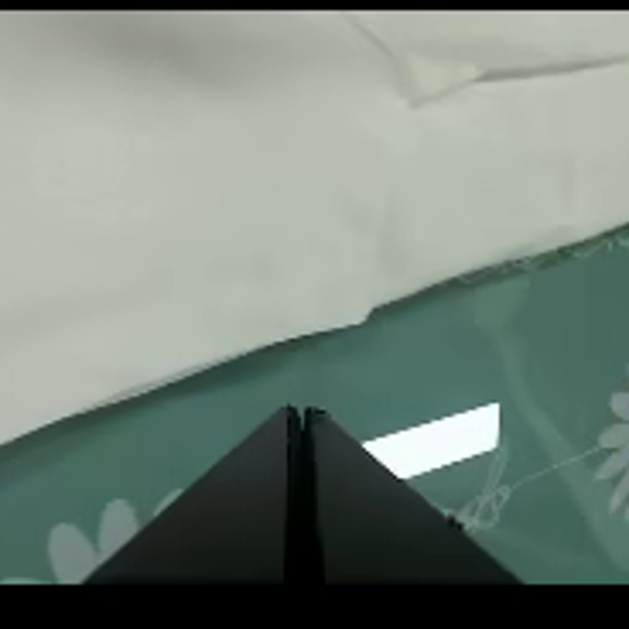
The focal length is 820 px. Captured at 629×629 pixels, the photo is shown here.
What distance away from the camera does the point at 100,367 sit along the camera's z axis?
26.7cm

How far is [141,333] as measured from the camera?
0.892 ft

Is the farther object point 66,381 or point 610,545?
point 610,545

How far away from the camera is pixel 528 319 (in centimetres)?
37.8

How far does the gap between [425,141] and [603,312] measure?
0.15 meters

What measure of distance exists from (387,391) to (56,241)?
0.15 meters

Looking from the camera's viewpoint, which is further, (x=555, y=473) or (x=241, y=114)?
(x=555, y=473)

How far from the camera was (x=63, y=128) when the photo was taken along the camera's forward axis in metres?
0.24

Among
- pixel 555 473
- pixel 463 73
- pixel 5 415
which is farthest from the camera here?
pixel 555 473

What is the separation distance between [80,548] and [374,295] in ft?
0.47

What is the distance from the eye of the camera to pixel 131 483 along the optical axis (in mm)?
284

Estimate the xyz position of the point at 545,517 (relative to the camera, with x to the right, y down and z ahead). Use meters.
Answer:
(0.119, 0.105, 0.424)

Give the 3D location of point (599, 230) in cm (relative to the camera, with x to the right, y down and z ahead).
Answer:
(13.5, -4.0, 38.8)

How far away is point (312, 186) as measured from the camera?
0.29 meters

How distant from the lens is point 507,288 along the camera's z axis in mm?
365

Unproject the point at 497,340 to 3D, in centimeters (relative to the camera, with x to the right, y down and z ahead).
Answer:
(8.2, 1.2, 37.1)

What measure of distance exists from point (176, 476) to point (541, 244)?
7.56 inches

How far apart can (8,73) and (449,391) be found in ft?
0.73

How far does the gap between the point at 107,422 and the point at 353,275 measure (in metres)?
0.11

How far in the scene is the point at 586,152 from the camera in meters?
0.36

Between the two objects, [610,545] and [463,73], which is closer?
[463,73]

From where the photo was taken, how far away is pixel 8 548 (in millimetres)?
265

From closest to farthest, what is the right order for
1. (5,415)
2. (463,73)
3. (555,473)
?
(5,415) < (463,73) < (555,473)
